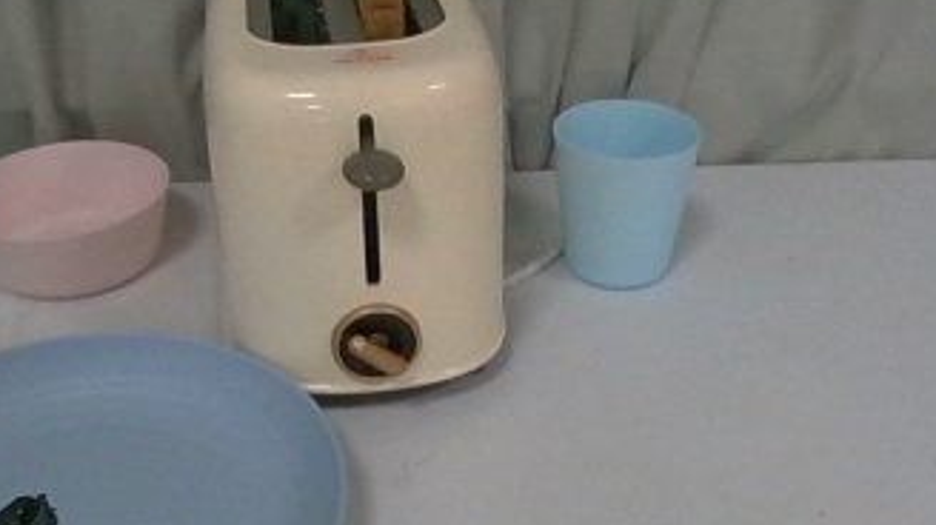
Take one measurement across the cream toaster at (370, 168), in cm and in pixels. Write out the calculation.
Real size ≈ 12.7 cm
Edge pixels: (212, 168), (503, 168)
Apparent size = 503 - 212 = 291 px
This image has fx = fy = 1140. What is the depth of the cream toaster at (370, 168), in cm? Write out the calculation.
Distance = focal length × real size / apparent size = 1140 × 12.7 / 291 = 49.8 cm
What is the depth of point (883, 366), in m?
0.55
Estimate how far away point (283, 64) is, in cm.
47.4
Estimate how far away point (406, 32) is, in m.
0.53
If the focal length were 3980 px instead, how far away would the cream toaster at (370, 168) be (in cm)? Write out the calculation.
Distance = focal length × real size / apparent size = 3980 × 12.7 / 291 = 173.7 cm
